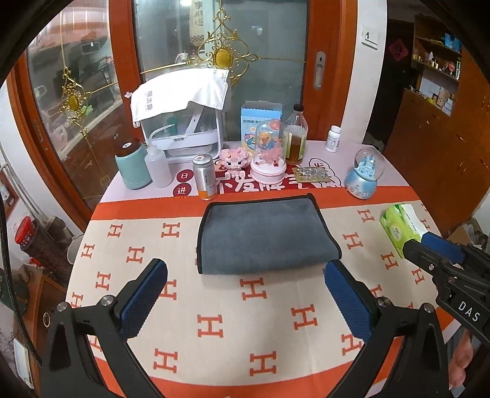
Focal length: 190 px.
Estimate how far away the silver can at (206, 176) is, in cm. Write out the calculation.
Physical size ≈ 5.1 cm
Endpoints: (194, 178), (215, 175)
Size in the image = sqrt((215 - 194)^2 + (178 - 175)^2) = 21 px
Distance = focal length * physical size / size in the image = 190 * 5.1 / 21 = 46.1 cm
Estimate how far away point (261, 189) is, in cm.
52.5
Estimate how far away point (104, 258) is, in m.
0.367
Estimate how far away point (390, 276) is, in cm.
32.9
